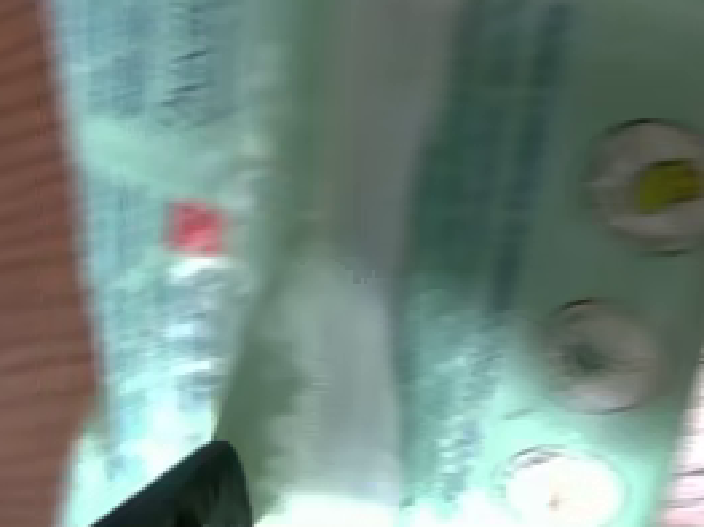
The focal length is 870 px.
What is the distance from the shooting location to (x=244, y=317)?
0.090m

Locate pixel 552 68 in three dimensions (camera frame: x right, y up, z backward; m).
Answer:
(0.016, 0.016, -0.068)

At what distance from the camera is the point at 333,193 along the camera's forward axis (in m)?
0.080

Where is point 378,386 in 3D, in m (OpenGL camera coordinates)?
(0.003, -0.012, -0.089)

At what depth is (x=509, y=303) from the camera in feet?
0.259

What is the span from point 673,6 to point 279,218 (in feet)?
0.132

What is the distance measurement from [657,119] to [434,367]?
33mm

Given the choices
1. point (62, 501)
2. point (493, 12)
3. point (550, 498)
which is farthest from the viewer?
point (62, 501)

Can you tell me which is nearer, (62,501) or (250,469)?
(250,469)

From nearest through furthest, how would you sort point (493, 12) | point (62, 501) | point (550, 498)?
point (493, 12) → point (550, 498) → point (62, 501)

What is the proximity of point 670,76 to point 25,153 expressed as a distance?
0.098 m

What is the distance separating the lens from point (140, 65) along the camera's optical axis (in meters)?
0.085

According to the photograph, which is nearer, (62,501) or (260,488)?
(260,488)

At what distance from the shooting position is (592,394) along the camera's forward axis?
3.20 inches

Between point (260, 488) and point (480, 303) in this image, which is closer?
point (480, 303)

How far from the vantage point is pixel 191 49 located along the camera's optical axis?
0.081 metres

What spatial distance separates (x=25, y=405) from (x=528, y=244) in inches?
4.22

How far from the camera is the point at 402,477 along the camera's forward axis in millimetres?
94

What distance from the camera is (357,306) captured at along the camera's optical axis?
0.085 m

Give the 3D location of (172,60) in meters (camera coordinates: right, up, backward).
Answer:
(-0.016, 0.019, -0.082)

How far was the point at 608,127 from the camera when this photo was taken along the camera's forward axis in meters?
0.069

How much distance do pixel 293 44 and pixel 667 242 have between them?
0.036m

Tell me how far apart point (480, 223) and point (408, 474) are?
0.102 ft
